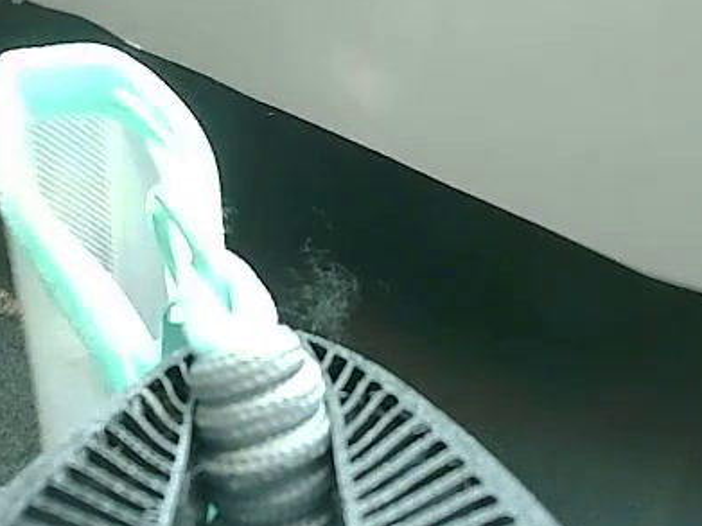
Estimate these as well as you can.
In camera coordinates, the surface at <379, 90> has a depth of 42 centimetres.
The distance from the camera to the surface at <589, 521> is 39 centimetres.
As far as I can tell, the surface at <17, 26> is 48 centimetres from the camera.
From the viewpoint of this photo, the surface at <331, 24> is 39 centimetres away.
Relative to the camera, the surface at <494, 343> sits at a depth of 43 centimetres.
